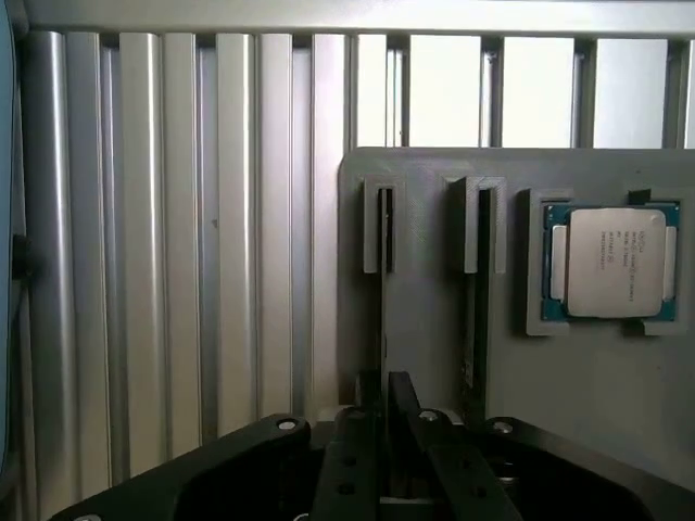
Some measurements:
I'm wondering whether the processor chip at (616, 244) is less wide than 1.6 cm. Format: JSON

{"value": false}

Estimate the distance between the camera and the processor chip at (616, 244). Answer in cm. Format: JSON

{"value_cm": 16.2}

